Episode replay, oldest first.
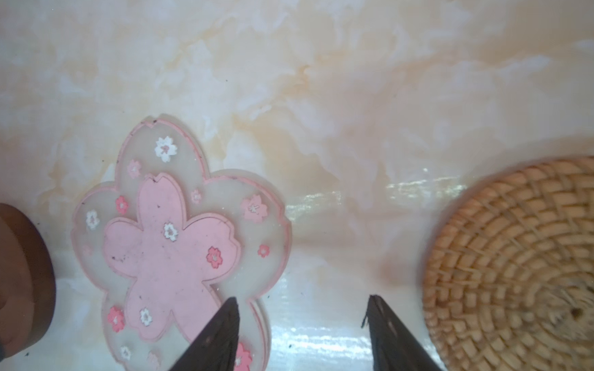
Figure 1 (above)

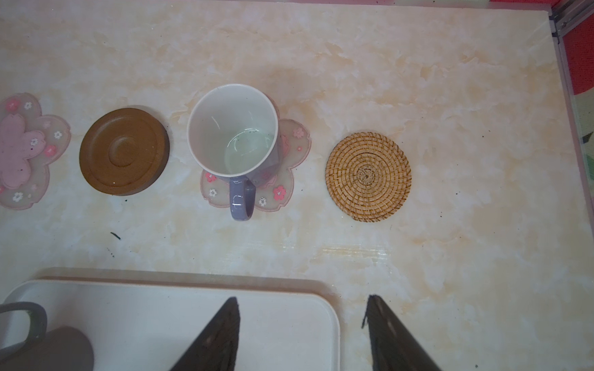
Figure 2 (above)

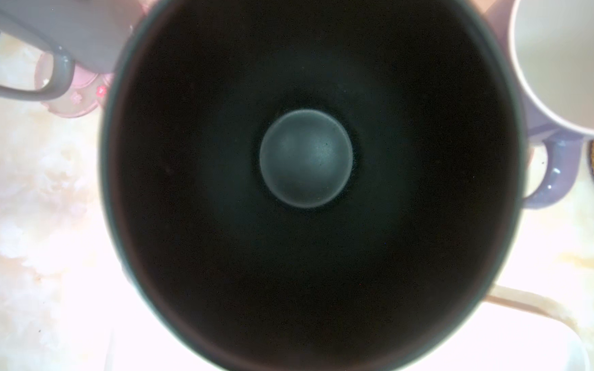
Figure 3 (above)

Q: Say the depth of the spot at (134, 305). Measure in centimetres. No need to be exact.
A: approximately 21 cm
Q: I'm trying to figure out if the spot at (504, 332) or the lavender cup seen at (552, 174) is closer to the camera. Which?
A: the lavender cup seen at (552, 174)
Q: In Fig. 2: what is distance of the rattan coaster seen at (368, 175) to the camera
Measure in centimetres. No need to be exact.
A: approximately 29 cm
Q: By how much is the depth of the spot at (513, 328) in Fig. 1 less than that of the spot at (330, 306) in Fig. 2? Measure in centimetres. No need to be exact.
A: 16 cm
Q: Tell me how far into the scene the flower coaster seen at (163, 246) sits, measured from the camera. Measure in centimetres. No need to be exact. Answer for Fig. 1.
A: approximately 14 cm
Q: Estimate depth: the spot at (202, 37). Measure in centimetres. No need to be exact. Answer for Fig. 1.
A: approximately 12 cm
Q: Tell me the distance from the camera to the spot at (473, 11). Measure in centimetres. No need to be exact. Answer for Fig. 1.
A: approximately 9 cm
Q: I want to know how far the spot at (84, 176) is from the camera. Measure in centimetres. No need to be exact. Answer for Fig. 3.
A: approximately 21 cm
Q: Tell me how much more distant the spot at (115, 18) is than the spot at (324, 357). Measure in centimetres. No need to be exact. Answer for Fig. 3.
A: approximately 12 cm
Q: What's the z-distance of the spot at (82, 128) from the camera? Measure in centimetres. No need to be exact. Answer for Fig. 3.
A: approximately 21 cm
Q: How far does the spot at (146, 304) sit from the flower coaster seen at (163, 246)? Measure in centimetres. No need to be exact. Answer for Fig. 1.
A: approximately 4 cm
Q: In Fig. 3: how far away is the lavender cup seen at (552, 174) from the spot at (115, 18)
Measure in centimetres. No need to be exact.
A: approximately 30 cm
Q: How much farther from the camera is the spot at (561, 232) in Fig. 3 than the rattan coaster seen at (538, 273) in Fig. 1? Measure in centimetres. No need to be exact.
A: 10 cm
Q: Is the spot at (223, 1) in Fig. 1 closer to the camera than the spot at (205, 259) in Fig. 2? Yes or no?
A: yes
